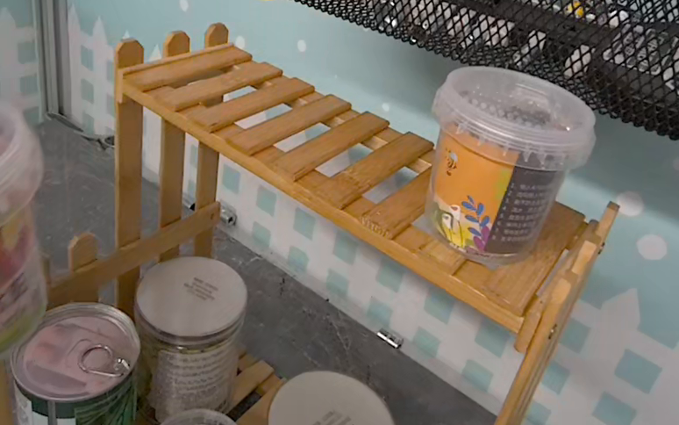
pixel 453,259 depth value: 27.8 cm
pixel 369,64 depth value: 58.6 cm
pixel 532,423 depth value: 62.0 cm
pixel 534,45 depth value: 35.0 cm
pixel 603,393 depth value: 56.5 cm
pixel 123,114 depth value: 38.8 cm
